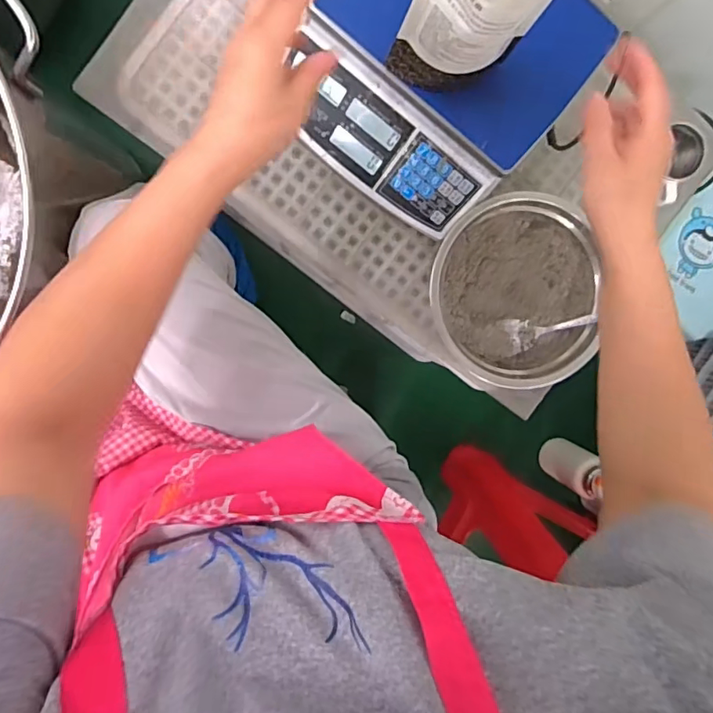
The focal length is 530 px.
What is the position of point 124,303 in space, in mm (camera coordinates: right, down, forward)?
(-142, -32, 323)

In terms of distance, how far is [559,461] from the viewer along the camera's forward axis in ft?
3.332

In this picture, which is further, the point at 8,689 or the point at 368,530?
the point at 368,530

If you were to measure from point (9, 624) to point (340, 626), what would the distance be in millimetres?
145

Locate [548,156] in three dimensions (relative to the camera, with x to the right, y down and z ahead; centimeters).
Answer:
(24.4, -25.4, 67.3)

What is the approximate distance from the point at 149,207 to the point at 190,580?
0.725ft

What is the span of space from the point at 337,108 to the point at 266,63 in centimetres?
24.2

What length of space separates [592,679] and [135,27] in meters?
0.724

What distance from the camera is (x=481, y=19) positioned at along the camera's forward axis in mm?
377

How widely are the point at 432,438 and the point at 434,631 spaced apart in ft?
2.901

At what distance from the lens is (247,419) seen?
53.7 centimetres

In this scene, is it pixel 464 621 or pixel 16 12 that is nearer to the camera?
pixel 464 621

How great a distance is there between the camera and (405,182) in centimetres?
60.3

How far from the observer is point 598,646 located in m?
0.238

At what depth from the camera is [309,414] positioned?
0.551 m

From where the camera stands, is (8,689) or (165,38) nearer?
(8,689)

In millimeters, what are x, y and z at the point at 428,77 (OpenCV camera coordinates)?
(69, -264, 501)

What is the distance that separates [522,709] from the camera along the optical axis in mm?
228

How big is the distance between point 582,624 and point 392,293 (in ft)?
1.563

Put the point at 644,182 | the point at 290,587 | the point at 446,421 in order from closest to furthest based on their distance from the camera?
the point at 290,587
the point at 644,182
the point at 446,421

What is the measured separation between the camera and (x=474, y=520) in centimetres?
93.3

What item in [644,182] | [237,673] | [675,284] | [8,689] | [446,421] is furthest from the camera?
[446,421]

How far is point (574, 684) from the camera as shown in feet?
0.755
